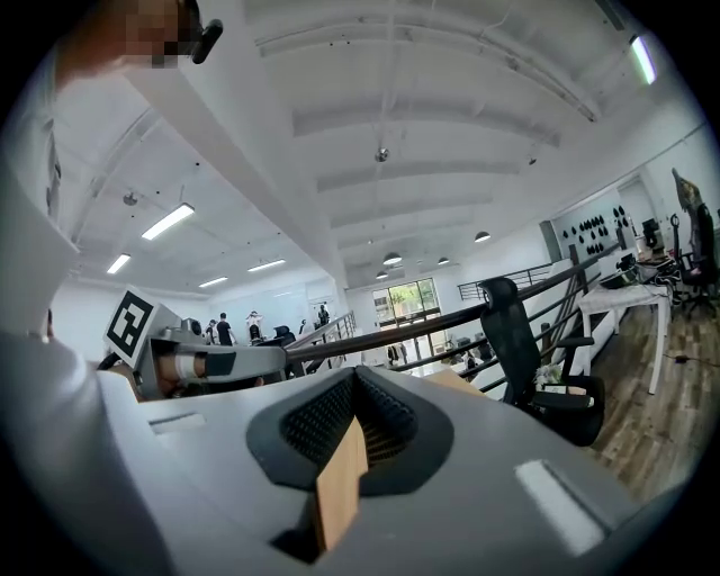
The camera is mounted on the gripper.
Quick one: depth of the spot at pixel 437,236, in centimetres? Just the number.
622.3
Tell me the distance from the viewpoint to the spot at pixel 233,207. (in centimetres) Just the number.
293.3
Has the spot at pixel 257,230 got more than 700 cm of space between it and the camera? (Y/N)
N
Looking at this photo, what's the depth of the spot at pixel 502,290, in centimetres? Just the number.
78.2
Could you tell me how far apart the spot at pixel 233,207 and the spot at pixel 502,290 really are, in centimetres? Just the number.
439.3
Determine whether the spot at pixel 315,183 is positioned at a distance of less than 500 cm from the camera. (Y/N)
Y
